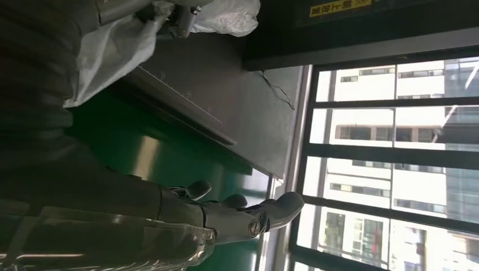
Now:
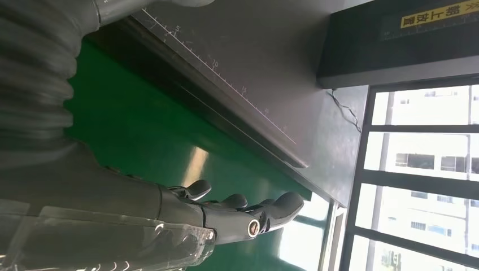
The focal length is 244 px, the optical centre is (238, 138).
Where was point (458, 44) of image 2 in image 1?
[349, 33]
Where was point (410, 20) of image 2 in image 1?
[317, 10]
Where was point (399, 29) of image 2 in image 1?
[308, 18]
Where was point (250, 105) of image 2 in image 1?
[171, 90]
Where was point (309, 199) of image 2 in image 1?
[250, 174]
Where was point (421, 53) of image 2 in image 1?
[323, 41]
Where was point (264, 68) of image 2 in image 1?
[184, 54]
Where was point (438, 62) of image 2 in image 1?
[335, 48]
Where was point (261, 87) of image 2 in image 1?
[182, 73]
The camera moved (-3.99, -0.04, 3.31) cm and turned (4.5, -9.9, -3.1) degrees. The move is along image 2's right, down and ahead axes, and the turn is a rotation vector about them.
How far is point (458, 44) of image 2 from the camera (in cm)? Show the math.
Same point in image 1: (349, 33)
Lens distortion: small
Without the rotation = (349, 33) rotated by (-4.5, 9.9, 3.1) degrees = (406, 53)
Parallax in x = 406 - 458 = -52 px
Pixels from centre = 406 - 238 = 168 px
Depth = (focal length × move right - pixels from centre × move ahead) / parallax = (244 × (-3.99) - 168 × 3.31) / (-52) = (-973.56 - 556.08) / (-52) = -1529.64 / (-52) = 29.4 cm
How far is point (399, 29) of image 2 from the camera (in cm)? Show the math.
Same point in image 1: (308, 18)
Lens distortion: small
Without the rotation = (308, 18) rotated by (-4.5, 9.9, 3.1) degrees = (359, 39)
Parallax in x = 359 - 399 = -40 px
Pixels from centre = 359 - 238 = 121 px
Depth = (focal length × move right - pixels from centre × move ahead) / parallax = (244 × (-3.99) - 121 × 3.31) / (-40) = (-973.56 - 400.51) / (-40) = -1374.07 / (-40) = 34.4 cm
